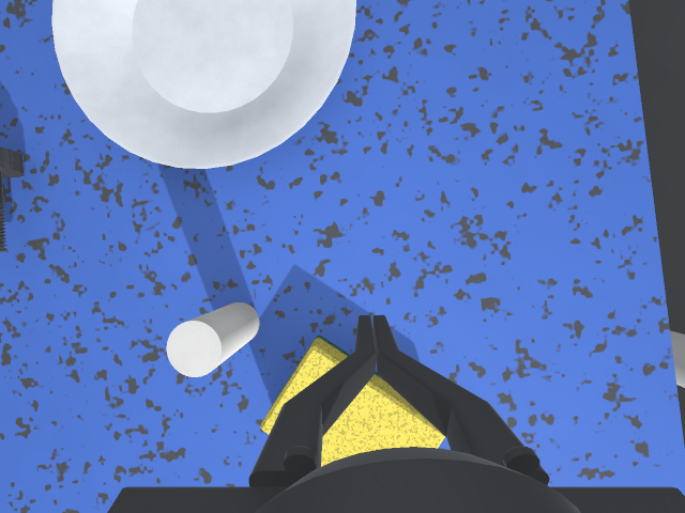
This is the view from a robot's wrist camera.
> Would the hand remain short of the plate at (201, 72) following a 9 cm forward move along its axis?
Yes
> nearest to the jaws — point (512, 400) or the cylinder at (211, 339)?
The cylinder at (211, 339), it's closer.
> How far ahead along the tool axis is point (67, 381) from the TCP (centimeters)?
Approximately 8.6 cm.
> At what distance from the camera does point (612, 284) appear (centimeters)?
Approximately 20.7 cm.
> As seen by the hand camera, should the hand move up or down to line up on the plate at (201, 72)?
The answer is up.
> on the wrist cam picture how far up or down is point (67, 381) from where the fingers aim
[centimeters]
A correction of 11.3 cm down.
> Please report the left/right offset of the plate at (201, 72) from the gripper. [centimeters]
From here, 11.6 cm to the left.
